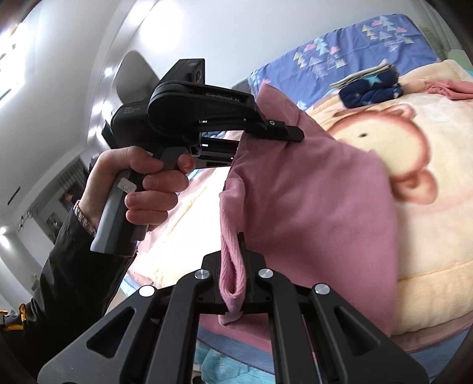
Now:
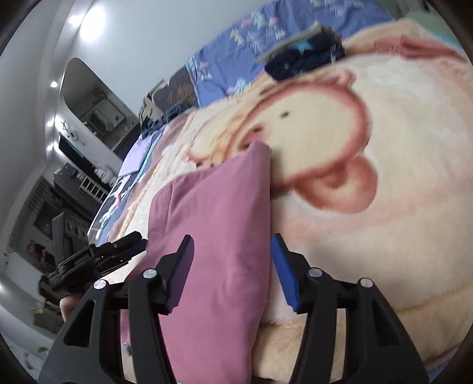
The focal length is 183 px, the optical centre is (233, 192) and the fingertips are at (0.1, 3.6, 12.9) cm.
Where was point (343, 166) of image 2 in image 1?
[415, 175]
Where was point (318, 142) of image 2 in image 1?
[395, 157]
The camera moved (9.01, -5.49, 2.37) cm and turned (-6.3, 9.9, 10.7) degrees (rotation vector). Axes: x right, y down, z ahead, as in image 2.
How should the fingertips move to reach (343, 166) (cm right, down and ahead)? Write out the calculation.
Match in image 1: (415, 175)
Lens distortion: too large to triangulate
Estimated depth ~ 15.2 cm
Right of the camera ~ 10.6 cm
Down from the camera ~ -2.5 cm
Offset = (right, down, depth) - fingertips = (10.6, -2.5, 15.2) - (0.1, 3.6, 12.9) = (10.5, -6.1, 2.3) cm
If I closed now, would that point be between the fingertips? no
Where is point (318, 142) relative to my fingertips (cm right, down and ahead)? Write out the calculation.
Match in image 1: (395, 157)
Lens distortion: too large to triangulate
Estimated depth ~ 19.2 cm
Right of the camera ~ 9.9 cm
Down from the camera ~ -5.8 cm
Offset = (right, down, depth) - fingertips = (9.9, -5.8, 19.2) - (0.1, 3.6, 12.9) = (9.8, -9.4, 6.3) cm
If I closed now, would that point be between the fingertips? no
